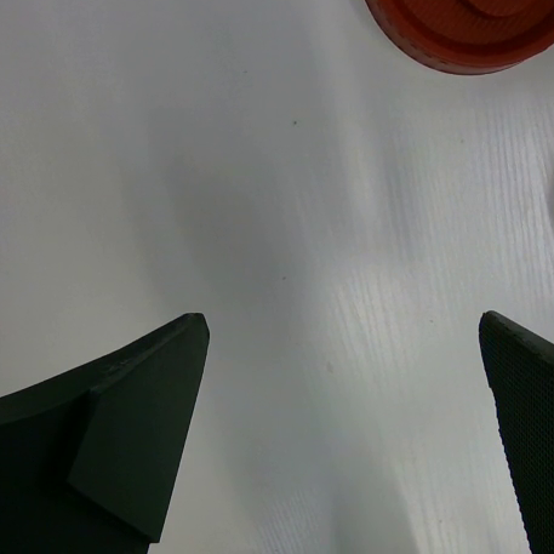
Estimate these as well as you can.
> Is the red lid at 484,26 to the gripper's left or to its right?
Hmm, right.
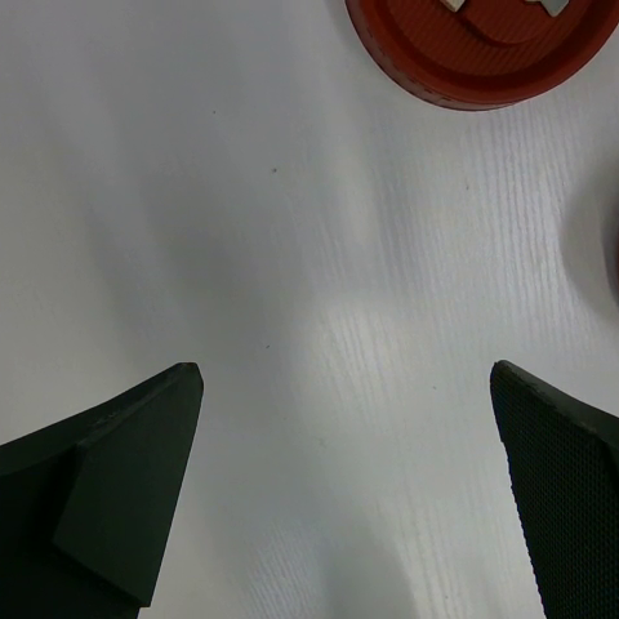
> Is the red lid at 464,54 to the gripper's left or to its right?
Hmm, right.
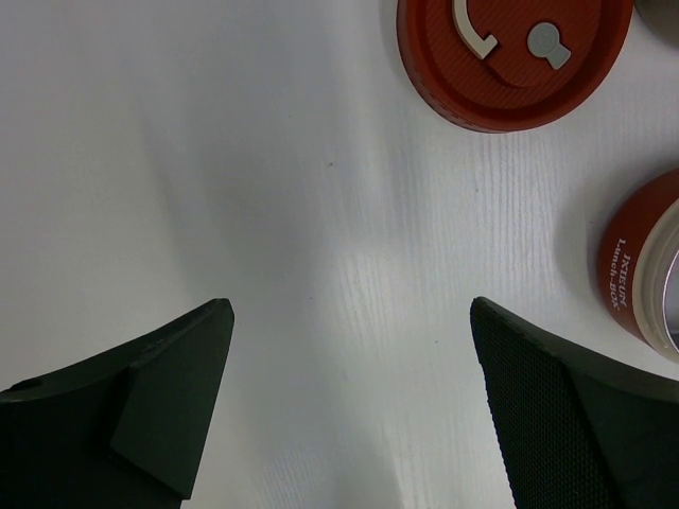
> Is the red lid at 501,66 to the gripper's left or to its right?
Hmm, right.
